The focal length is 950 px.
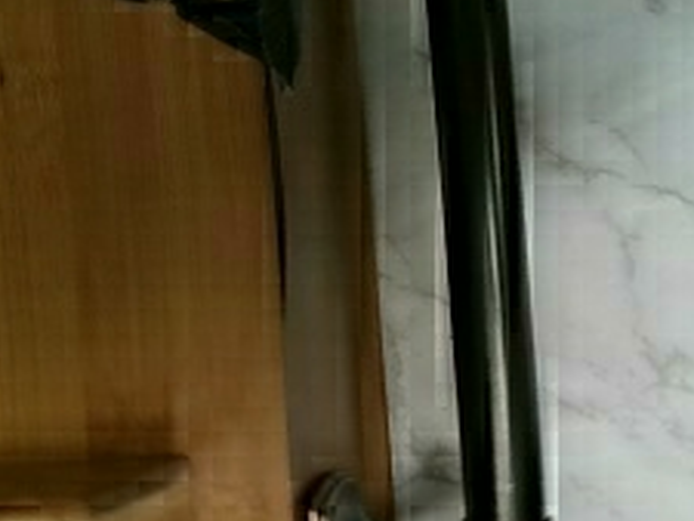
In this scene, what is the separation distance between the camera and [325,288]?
0.27m

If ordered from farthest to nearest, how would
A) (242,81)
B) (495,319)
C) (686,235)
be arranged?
(686,235)
(495,319)
(242,81)

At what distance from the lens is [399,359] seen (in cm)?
33.4

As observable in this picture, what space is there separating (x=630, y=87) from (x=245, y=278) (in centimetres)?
16.9

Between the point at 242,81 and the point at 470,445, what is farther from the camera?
the point at 470,445

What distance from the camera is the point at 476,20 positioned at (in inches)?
9.73

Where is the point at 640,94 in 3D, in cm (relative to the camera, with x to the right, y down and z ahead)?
(9.7, -5.5, 31.9)

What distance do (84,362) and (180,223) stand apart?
4.0 cm

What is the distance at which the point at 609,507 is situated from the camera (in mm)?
319

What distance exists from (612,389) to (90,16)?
204 mm

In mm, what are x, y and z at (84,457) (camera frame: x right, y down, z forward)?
(-62, 46, 222)

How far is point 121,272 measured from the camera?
0.22m

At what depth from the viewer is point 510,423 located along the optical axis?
245 mm

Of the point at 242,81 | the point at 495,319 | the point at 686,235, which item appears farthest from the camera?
the point at 686,235

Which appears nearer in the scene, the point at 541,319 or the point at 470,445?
the point at 470,445

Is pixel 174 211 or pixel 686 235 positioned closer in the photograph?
pixel 174 211

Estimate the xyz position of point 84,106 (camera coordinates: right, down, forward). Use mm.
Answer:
(-62, -36, 224)

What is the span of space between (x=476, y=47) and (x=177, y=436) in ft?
0.40

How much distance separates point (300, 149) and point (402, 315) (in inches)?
4.03

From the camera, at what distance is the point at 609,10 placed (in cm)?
32.1

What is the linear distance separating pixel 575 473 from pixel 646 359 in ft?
0.15

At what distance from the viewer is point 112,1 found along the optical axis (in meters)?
0.22

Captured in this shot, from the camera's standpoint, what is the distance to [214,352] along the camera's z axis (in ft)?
0.71
